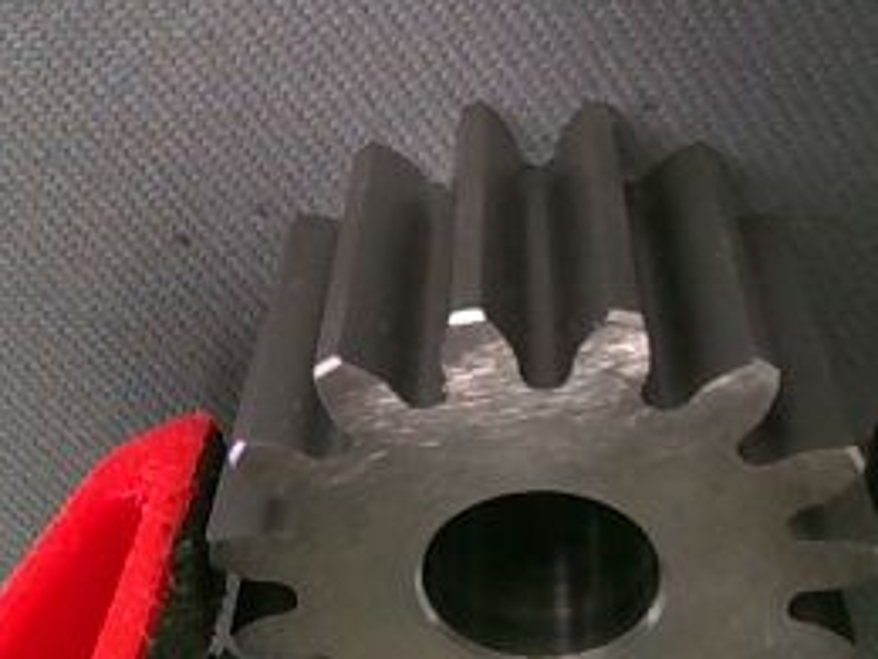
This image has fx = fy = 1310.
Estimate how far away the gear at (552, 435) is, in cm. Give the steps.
Physical size ≈ 3.5 cm
Opposite edges: (218, 512), (791, 381)
Apparent size = √((791 − 218)² + (512 − 381)²) = 588 px
Depth = focal length × physical size ÷ apparent size = 1310 × 3.5 ÷ 588 = 7.8 cm
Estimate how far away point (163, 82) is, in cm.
9.5
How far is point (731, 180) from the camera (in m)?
0.097
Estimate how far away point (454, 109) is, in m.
0.096
